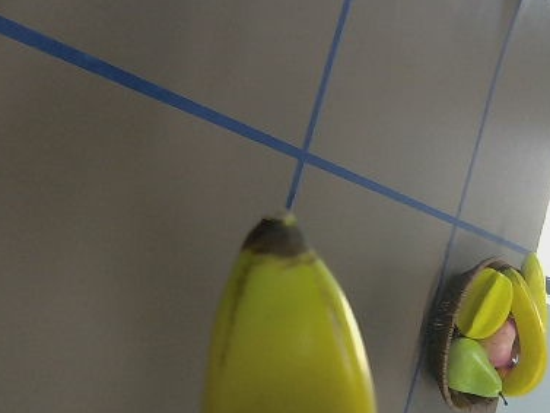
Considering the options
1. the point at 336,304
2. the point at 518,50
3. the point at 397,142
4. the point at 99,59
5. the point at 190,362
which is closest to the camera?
the point at 336,304

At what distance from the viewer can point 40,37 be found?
413mm

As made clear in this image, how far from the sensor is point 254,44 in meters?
0.57

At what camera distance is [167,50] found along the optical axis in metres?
0.49

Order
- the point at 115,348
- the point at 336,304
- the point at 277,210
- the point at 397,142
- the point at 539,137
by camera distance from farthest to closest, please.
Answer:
the point at 539,137 → the point at 397,142 → the point at 277,210 → the point at 115,348 → the point at 336,304

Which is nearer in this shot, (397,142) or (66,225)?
(66,225)

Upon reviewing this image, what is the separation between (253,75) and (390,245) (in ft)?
1.14

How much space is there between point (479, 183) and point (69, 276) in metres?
0.70

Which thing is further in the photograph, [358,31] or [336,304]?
[358,31]

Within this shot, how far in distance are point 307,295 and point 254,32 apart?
0.47 m

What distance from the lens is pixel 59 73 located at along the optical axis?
43.0cm

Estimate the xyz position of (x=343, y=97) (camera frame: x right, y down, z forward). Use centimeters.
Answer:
(7.0, -11.2, 69.1)

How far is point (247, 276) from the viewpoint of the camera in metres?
0.14

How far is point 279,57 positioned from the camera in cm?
59.7

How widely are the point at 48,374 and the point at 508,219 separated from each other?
0.86 meters

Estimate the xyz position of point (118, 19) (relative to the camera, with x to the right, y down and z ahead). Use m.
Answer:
(-0.108, -0.129, 0.456)

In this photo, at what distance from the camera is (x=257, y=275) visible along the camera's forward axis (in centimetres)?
13.3

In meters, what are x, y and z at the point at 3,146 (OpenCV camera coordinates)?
(-0.169, -0.037, 0.412)

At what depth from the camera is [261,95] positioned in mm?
591

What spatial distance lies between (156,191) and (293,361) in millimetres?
410

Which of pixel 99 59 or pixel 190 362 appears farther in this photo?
pixel 190 362

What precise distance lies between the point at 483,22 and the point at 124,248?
0.63 m

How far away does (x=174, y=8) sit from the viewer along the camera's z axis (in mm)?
492
